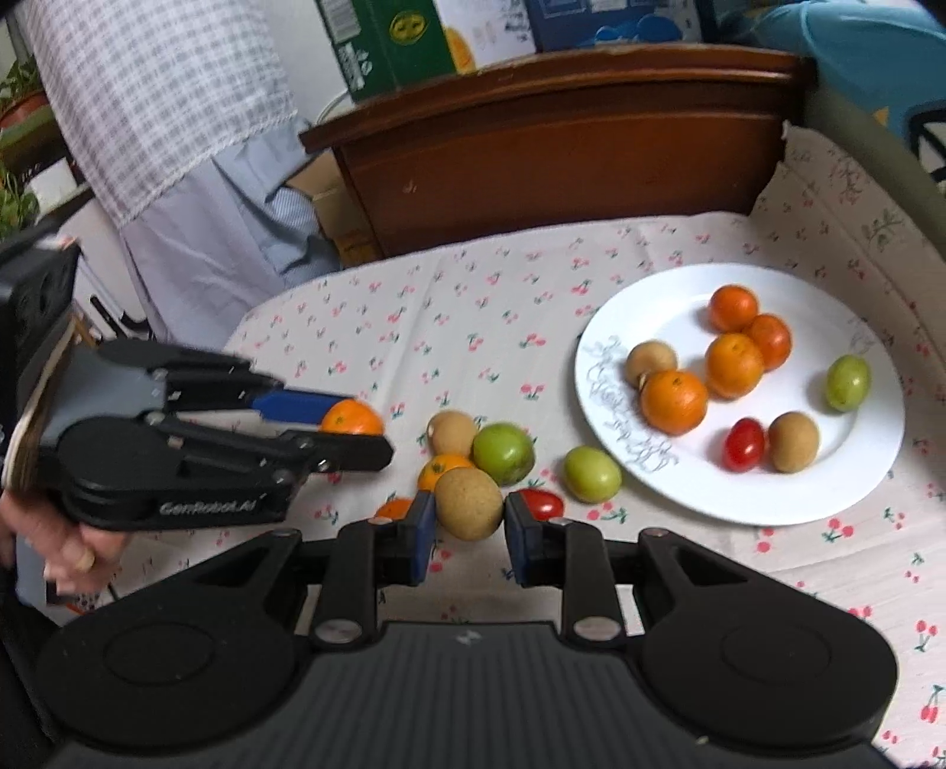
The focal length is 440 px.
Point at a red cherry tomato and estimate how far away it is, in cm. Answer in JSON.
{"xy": [744, 447], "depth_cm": 17.1}
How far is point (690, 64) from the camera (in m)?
0.24
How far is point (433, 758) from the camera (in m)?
0.04
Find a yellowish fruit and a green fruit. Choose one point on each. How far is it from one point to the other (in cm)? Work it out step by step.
Yellowish fruit: at (467, 497), depth ≈ 14.0 cm
Green fruit: at (504, 452), depth ≈ 21.1 cm
Gap across the image ≈ 1.9 cm
Depth gap = 21.1 − 14.0 = 7.1 cm
Total distance = √(gap across the image² + depth gap²) = √(1.9² + 7.1²) = 7.3 cm
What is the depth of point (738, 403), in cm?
20.7
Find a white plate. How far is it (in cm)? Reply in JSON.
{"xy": [665, 305], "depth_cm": 27.2}
